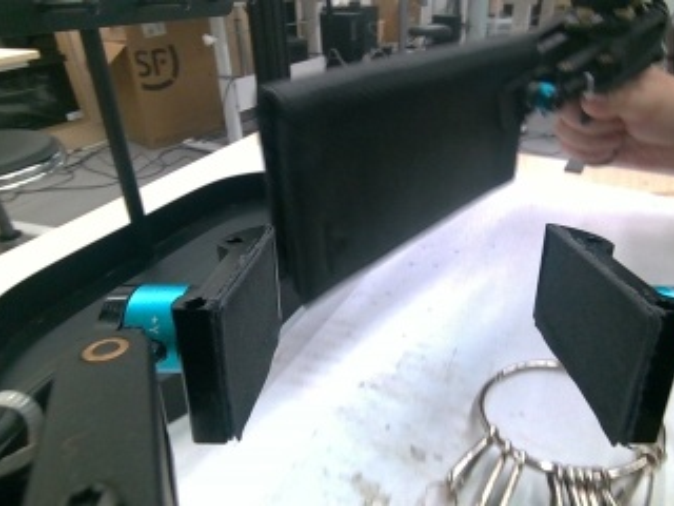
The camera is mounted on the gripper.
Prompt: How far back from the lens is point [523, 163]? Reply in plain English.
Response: Its depth is about 53.0 cm.

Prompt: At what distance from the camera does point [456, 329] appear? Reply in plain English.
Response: Close to 29.3 cm.

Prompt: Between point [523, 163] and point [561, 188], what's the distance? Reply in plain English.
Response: I'd say 7.6 cm.

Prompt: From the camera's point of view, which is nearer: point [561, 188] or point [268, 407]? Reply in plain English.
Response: Point [268, 407], it seems.

